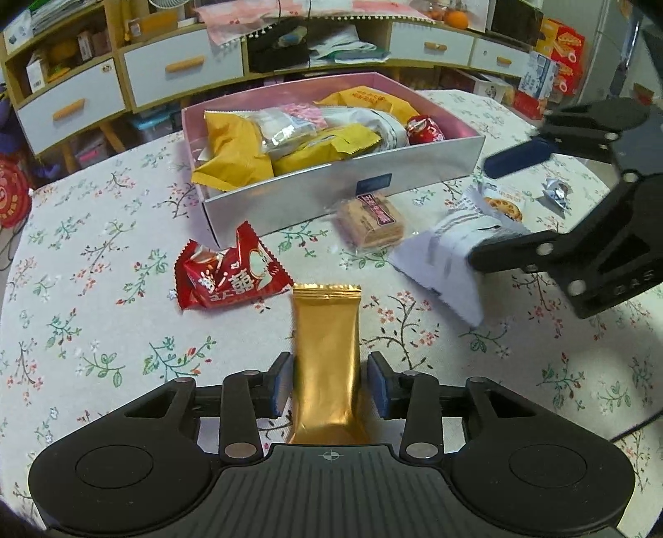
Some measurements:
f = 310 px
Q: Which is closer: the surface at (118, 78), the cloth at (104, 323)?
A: the cloth at (104, 323)
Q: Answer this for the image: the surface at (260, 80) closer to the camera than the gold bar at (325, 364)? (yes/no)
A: no
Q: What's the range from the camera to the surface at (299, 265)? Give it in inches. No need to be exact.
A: 8 in
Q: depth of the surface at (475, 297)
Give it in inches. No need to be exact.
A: 7 in
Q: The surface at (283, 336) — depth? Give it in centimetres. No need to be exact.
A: 18 cm
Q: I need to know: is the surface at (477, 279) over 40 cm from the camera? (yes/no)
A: no
